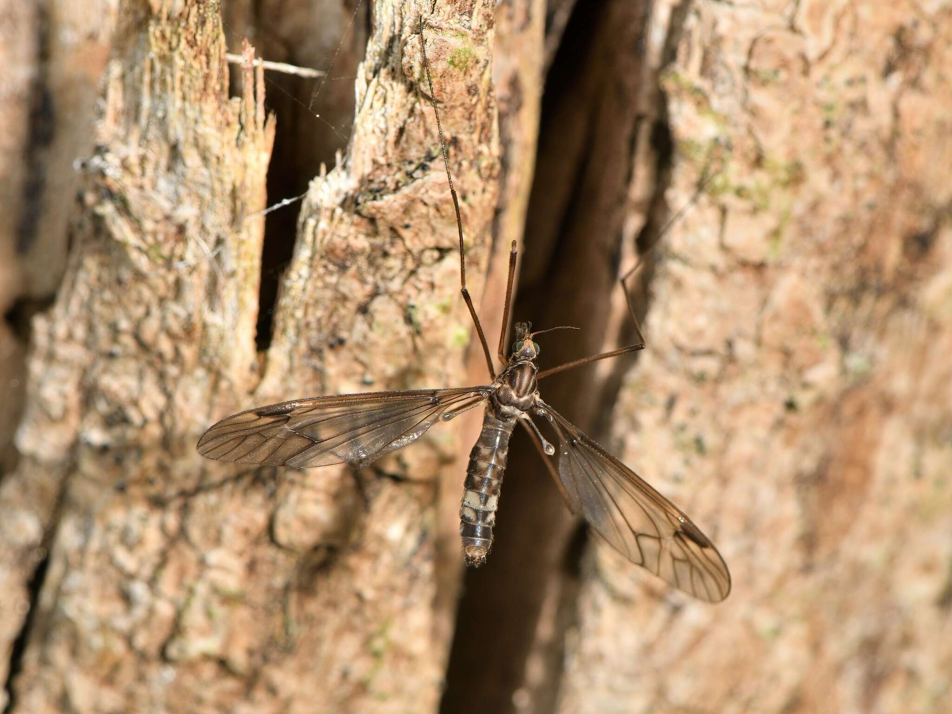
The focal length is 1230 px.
For a 10 mm opening, is the crane fly narrow enough?
No
How far away does the crane fly sit from the point where this was shot? Answer in a sentence.
The distance between the camera and the crane fly comes out to 70 mm.
